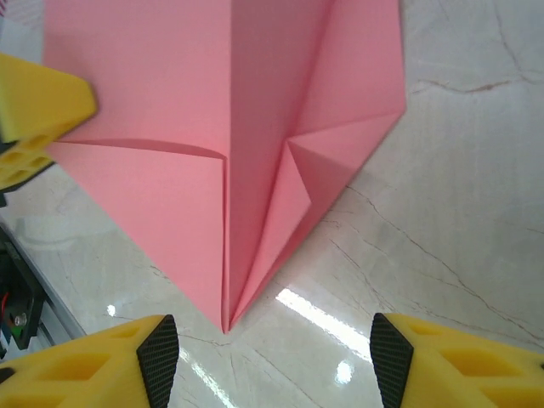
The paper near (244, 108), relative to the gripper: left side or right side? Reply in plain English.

To reach the paper near (244, 108), the hand has to go left.

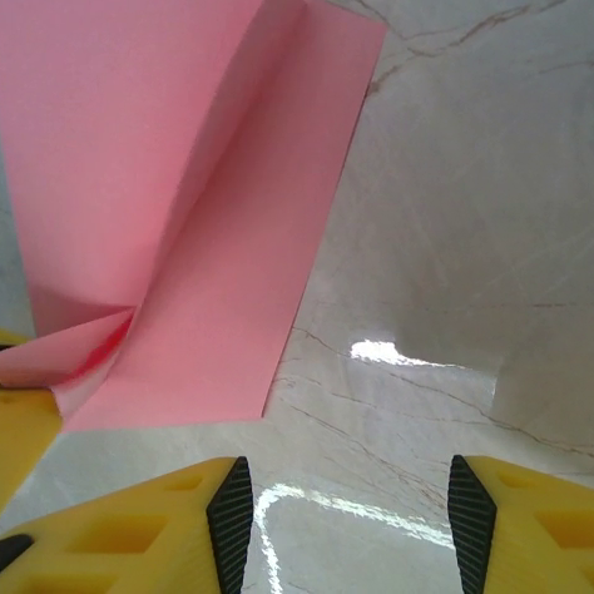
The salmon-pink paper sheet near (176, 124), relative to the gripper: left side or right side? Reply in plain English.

To reach the salmon-pink paper sheet, the hand has to go left.

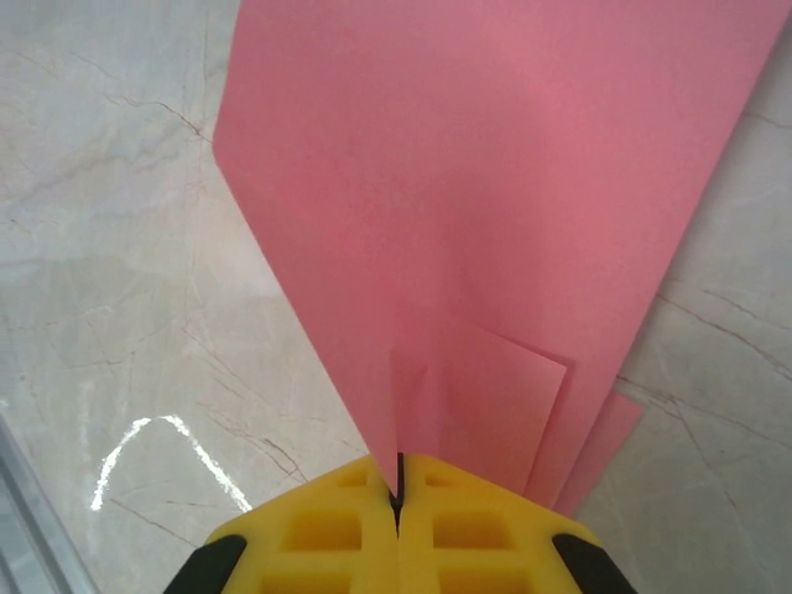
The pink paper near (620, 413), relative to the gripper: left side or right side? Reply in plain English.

To reach the pink paper near (620, 413), the hand has to go right.

